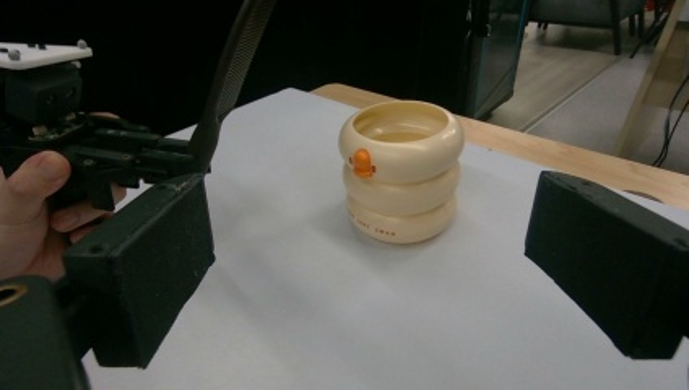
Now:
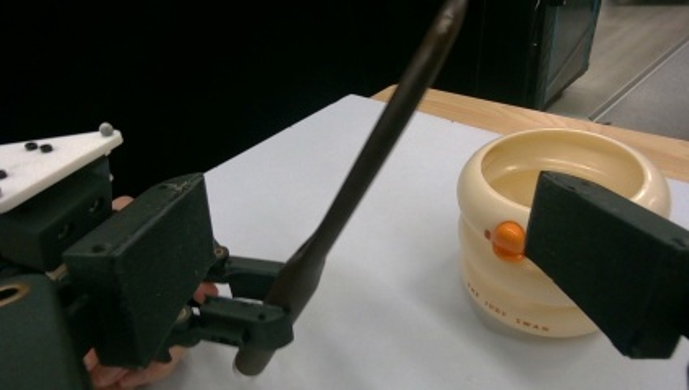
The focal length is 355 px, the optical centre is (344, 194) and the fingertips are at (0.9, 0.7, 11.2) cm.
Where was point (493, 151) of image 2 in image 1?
[366, 115]
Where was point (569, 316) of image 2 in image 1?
[408, 222]
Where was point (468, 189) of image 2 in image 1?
[343, 135]
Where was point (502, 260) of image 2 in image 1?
[360, 178]
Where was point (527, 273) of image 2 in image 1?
[376, 188]
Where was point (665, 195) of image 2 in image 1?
[455, 136]
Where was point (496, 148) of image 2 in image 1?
[368, 112]
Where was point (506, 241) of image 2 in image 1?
[360, 162]
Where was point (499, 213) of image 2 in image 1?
[357, 145]
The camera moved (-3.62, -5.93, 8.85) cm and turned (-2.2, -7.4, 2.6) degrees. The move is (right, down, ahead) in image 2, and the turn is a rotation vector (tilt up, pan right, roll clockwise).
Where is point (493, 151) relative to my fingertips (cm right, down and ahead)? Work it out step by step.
In image 1: (366, 115)
Lens distortion: small
With the camera's turn undone = (366, 115) rotated by (2.2, 7.4, -2.6) degrees = (409, 97)
Disparity in x = 409 − 493 = -84 px
Pixels from centre = 409 − 344 = 65 px
Depth = (focal length × move right − pixels from centre × move ahead) / disparity = (355 × (-3.62) − 65 × 8.85) / (-84) = (-1285.1 − 575.25) / (-84) = -1860.35 / (-84) = 22.1 cm
Right of the camera = (x − centre x) × depth / focal length = (493 − 344) × 22.1 / 355 = 9.3 cm
Down from the camera = (y − centre y) × depth / focal length = (151 − 194) × 22.1 / 355 = -2.7 cm
From the fingertips = (right, down, depth) − fingertips = (9.3, -2.7, 22.1) − (0.9, 0.7, 11.2) = (8.4, -3.4, 10.9) cm
If I closed now, would that point be between the fingertips? no
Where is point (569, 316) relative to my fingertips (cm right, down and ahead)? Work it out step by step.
In image 1: (408, 222)
Lens distortion: small
With the camera's turn undone = (408, 222) rotated by (2.2, 7.4, -2.6) degrees = (457, 205)
Disparity in x = 457 − 569 = -112 px
Pixels from centre = 457 − 344 = 113 px
Depth = (focal length × move right − pixels from centre × move ahead) / disparity = (355 × (-3.62) − 113 × 8.85) / (-112) = (-1285.1 − 1000.05) / (-112) = -2285.15 / (-112) = 20.4 cm
Right of the camera ≈ 13.1 cm
Down from the camera ≈ 7.1 cm
From the fingertips = (right, down, depth) − fingertips = (13.1, 7.1, 20.4) − (0.9, 0.7, 11.2) = (12.2, 6.4, 9.2) cm
If I closed now, would that point be between the fingertips? no
